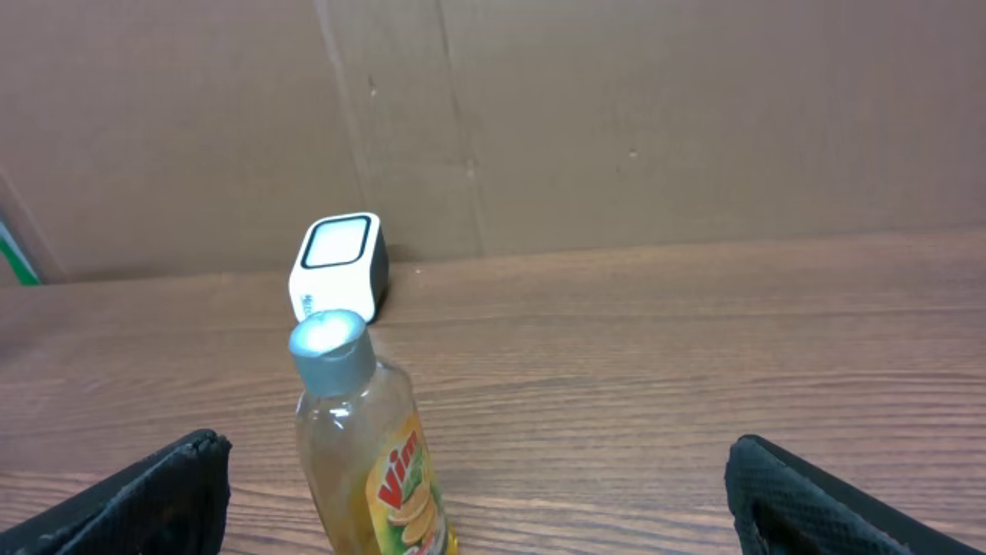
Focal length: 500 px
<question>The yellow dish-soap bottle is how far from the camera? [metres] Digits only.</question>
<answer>0.212</answer>
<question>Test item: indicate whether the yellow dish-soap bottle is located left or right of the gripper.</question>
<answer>left</answer>
